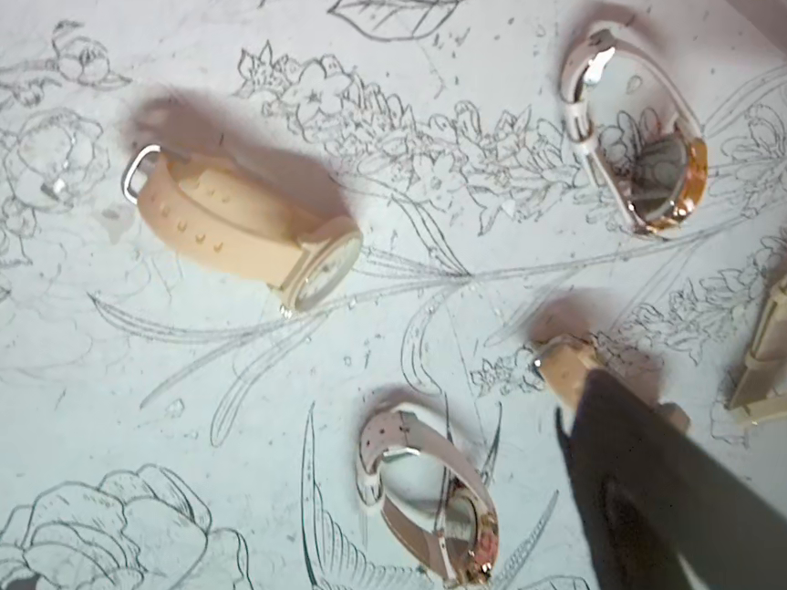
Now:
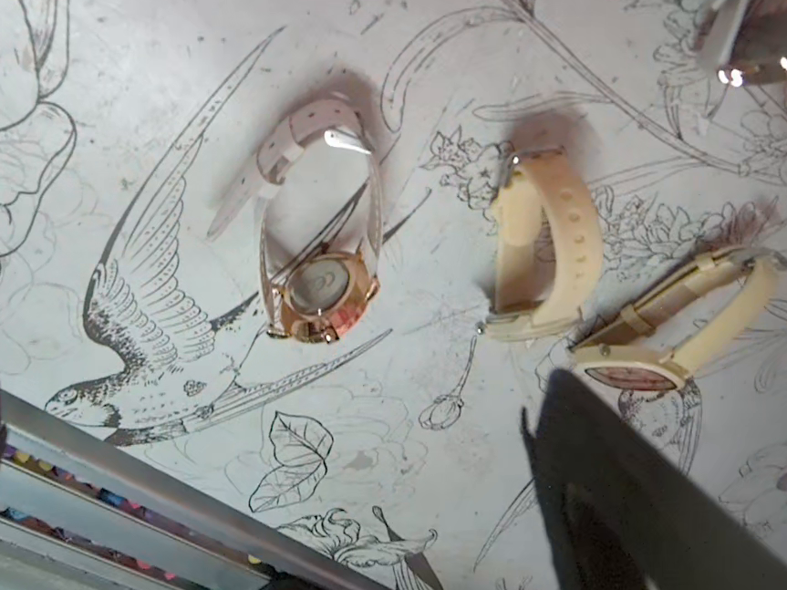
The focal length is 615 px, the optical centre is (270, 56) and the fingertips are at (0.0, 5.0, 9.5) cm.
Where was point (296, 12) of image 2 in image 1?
[314, 391]
